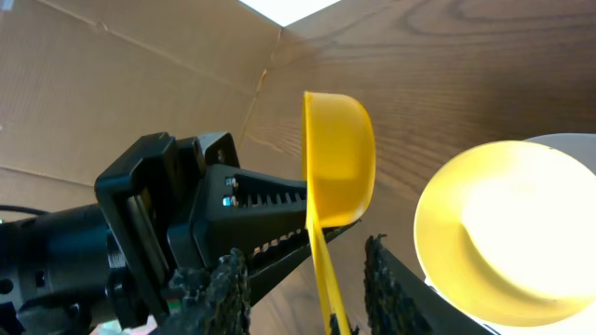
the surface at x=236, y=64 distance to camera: 33.7 in
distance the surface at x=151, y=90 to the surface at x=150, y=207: 29.9 in
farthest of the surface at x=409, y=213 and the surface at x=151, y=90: The surface at x=151, y=90
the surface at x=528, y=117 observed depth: 10.7 in
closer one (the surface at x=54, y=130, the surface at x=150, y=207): The surface at x=150, y=207
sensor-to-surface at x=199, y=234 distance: 4.5 in
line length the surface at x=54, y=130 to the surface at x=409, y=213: 31.4 in
